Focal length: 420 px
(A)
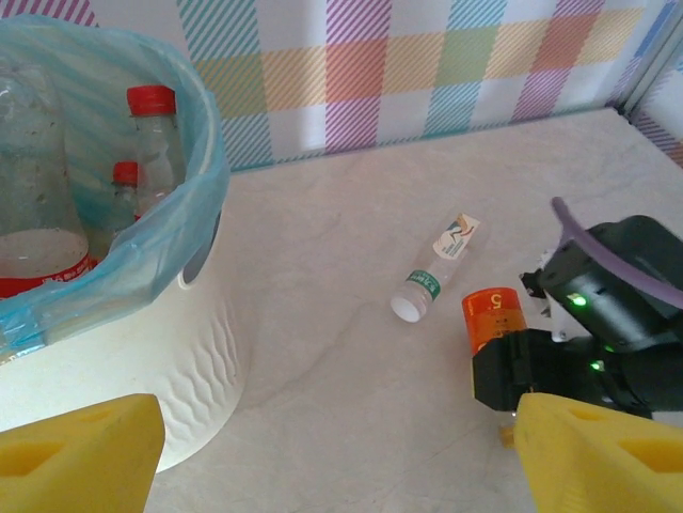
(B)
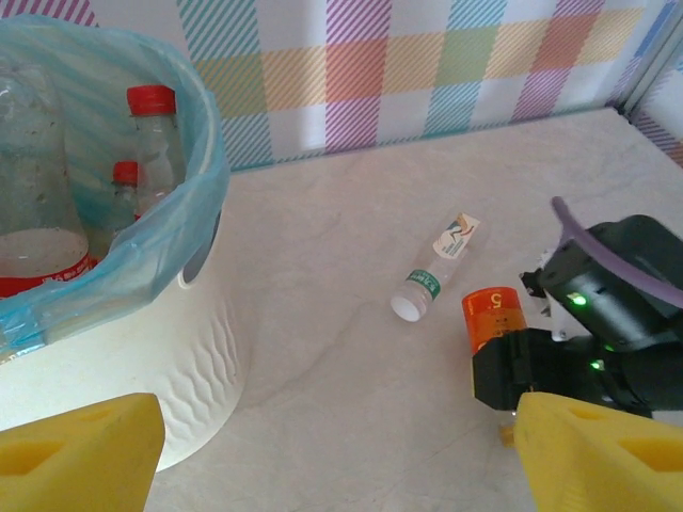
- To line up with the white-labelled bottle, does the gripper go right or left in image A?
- right
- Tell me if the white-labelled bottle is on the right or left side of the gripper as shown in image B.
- right
